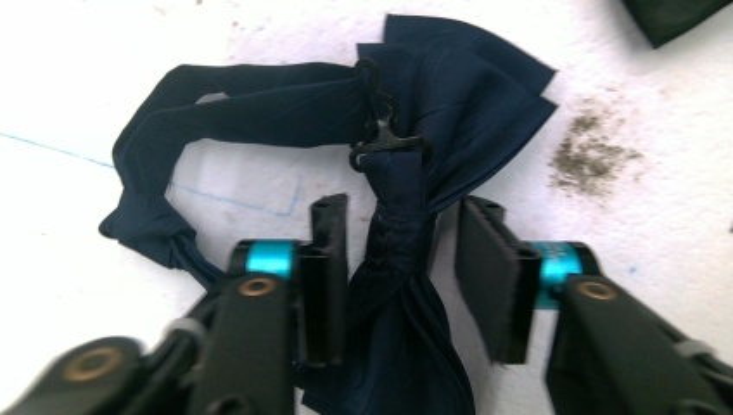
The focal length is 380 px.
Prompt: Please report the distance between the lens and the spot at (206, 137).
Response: about 11.3 centimeters

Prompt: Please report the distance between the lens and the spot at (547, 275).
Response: about 7.3 centimeters

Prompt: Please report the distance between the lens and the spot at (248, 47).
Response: about 11.9 centimeters

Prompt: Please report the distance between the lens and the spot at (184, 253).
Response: about 10.2 centimeters

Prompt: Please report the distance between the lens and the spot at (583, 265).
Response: about 7.4 centimeters

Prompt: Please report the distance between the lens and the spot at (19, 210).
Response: about 13.4 centimeters

